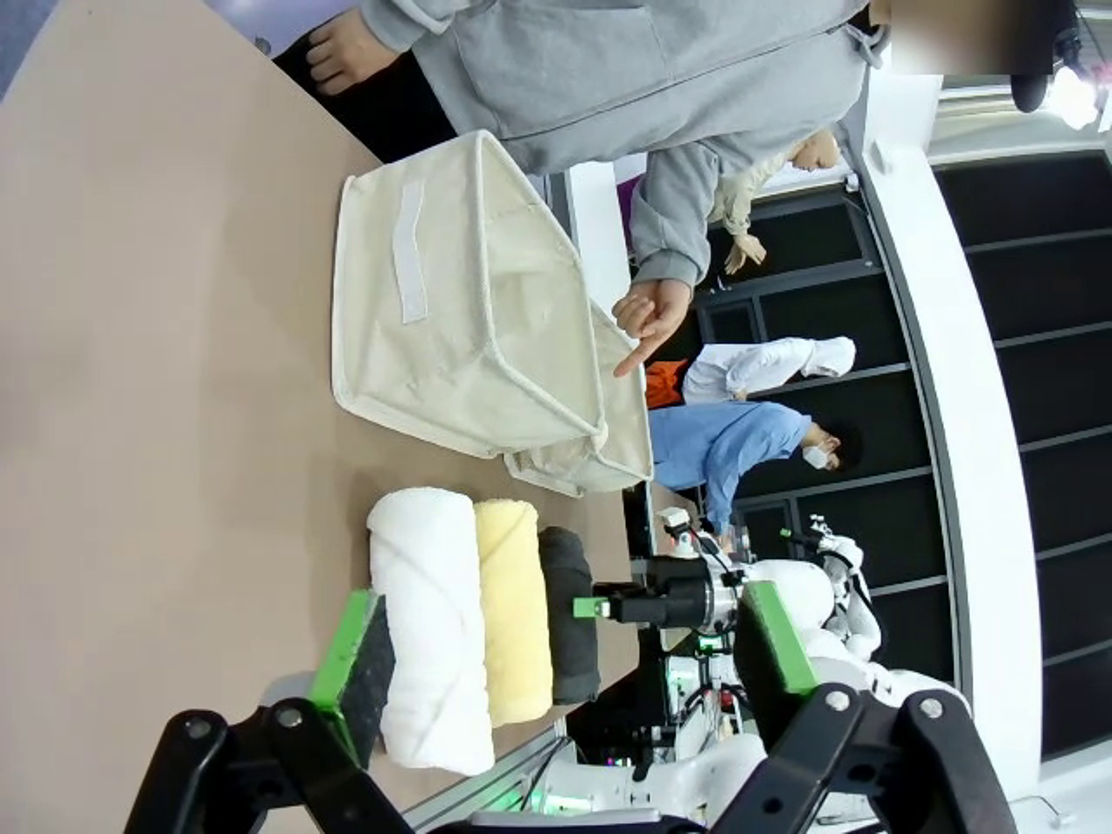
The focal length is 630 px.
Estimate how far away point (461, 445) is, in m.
0.622
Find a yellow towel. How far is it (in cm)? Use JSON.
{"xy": [515, 608], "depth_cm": 56.3}
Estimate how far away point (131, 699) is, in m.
0.244
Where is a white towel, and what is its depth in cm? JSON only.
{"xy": [423, 529], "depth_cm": 44.1}
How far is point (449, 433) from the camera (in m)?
0.574
